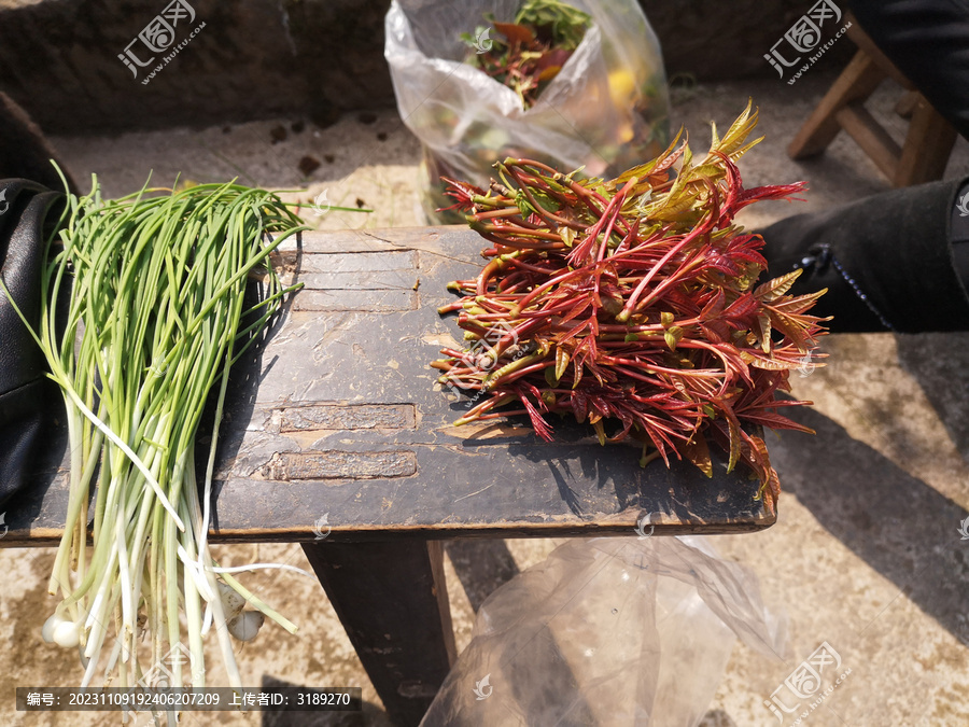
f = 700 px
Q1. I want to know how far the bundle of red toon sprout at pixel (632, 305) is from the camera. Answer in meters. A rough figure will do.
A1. 0.41 m.

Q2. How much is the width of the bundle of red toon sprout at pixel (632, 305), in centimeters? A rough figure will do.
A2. 22 cm.

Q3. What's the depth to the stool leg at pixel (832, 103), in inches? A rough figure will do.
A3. 34 in.

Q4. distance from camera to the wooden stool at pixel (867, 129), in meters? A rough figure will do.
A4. 0.87 m.

